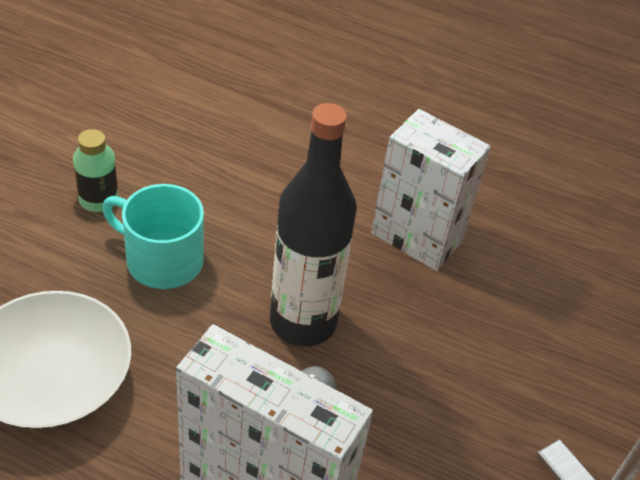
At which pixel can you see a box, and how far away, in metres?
[428, 188], 1.060 metres

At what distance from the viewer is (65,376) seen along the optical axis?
990 millimetres

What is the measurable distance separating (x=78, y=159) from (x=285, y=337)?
31.7 centimetres

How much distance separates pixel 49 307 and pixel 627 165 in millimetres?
773

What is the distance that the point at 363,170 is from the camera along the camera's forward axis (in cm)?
123.9

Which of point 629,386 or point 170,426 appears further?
point 629,386

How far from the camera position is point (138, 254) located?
1.048m

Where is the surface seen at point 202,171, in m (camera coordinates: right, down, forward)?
(-0.149, -0.087, 1.212)

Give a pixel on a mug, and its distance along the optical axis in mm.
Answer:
[161, 223], 1124 mm

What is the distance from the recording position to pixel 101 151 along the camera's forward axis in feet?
3.595

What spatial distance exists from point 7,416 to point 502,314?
548 millimetres

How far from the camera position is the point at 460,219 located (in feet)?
3.623

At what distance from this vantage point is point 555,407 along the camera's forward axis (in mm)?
1023

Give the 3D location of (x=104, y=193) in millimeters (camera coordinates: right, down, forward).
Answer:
(-255, -55, 1131)

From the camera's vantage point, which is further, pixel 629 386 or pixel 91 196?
pixel 91 196

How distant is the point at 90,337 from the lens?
1.017 m

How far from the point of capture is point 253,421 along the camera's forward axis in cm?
76.7

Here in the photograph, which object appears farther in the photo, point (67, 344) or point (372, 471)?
point (67, 344)

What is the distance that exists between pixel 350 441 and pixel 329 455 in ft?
0.065
